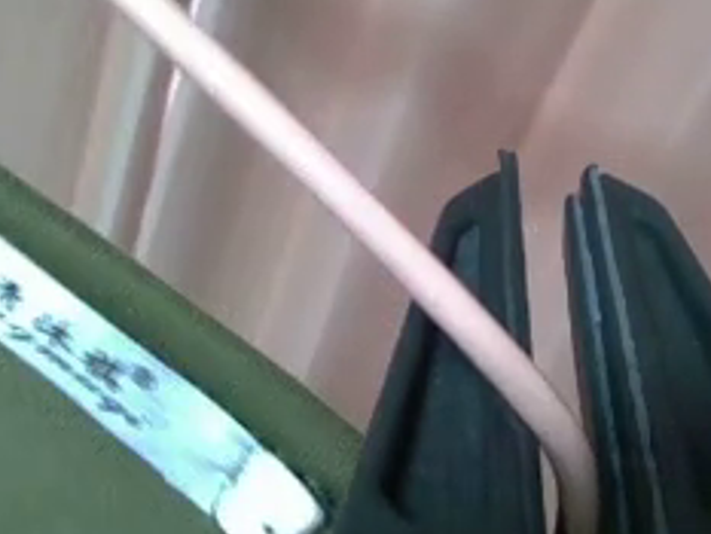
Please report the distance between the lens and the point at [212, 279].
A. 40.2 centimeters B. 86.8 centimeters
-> B
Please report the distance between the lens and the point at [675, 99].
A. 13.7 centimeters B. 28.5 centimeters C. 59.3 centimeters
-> C
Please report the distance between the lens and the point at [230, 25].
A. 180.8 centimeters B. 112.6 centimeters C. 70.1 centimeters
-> C
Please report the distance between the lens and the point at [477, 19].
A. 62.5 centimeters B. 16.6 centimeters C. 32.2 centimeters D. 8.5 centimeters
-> A
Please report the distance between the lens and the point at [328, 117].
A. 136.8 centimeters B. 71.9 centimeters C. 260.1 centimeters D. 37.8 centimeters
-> B
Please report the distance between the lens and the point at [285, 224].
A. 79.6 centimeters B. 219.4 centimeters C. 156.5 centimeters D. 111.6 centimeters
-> A
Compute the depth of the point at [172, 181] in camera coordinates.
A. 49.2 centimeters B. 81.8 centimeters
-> B
